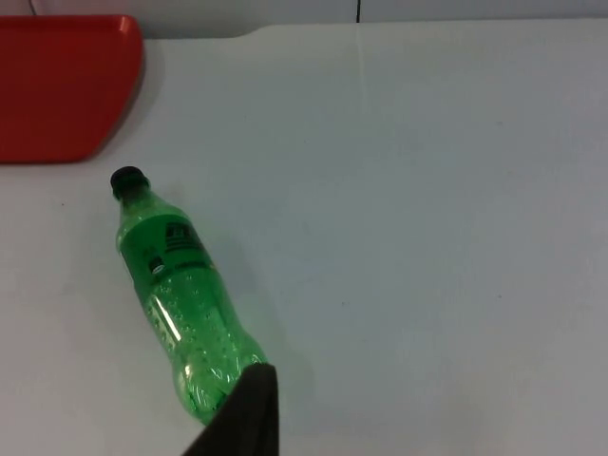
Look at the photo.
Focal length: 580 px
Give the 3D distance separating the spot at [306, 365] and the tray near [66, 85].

Around 0.428 meters, point to point.

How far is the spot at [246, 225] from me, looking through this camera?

Roughly 0.513 meters from the viewpoint.

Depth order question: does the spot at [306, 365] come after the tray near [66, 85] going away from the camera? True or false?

False.

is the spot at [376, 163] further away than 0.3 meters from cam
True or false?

True.

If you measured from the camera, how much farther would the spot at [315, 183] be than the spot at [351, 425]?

by 0.147 meters

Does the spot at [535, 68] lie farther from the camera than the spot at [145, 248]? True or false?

True.

